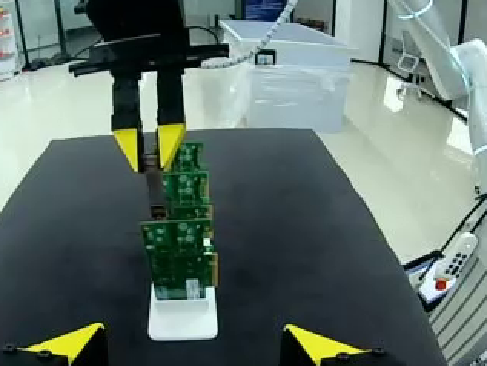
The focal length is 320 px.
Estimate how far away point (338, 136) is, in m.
2.536
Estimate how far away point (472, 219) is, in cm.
51.4
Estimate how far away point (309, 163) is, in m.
0.659
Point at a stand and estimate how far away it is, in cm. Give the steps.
Position in the image: (183, 317)
Edge pixels: (149, 312), (215, 312)
Size in pixels = 215 - 149 = 66 px
Real size ≈ 7.9 cm
Distance from the camera = focal length · real size / size in pixels = 320 · 7.9 / 66 = 38.3 cm
